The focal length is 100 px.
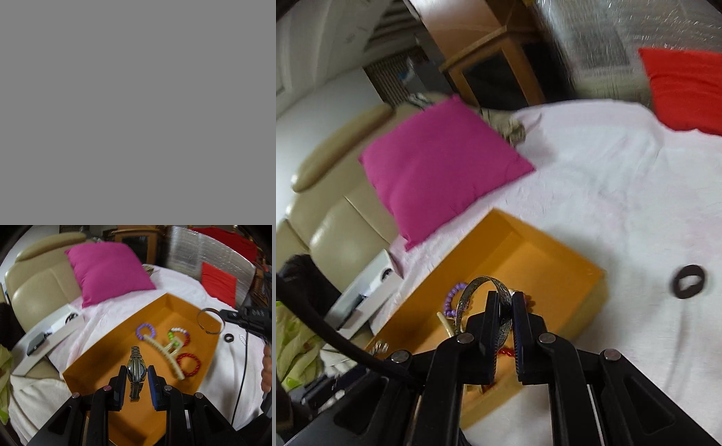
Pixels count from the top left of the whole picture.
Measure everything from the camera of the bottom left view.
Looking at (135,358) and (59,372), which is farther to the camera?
(59,372)

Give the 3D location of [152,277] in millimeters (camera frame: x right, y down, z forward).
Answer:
(107, -410, 578)

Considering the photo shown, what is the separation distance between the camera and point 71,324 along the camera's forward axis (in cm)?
27.0

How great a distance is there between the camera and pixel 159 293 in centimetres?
46.7

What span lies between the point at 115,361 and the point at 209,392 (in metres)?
0.233

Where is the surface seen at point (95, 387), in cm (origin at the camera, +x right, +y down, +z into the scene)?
(-8.3, 9.6, 19.1)

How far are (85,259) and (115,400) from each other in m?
0.485

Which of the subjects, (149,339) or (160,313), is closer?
(149,339)

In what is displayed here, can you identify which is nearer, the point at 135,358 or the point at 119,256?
the point at 135,358

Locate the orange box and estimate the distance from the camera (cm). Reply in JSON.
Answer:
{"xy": [171, 304], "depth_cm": 31.9}

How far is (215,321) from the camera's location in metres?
0.235

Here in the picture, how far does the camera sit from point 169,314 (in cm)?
31.5

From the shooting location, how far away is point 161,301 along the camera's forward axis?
30.3cm

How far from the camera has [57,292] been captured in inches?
12.18

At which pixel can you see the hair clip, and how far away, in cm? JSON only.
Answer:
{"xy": [162, 352], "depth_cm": 21.1}

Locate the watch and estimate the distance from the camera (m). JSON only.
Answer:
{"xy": [136, 370], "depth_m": 0.112}

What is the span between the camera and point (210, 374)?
0.199 m

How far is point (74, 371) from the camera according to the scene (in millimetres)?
177

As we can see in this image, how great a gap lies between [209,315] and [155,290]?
1.096ft

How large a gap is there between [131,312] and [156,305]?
0.309 feet
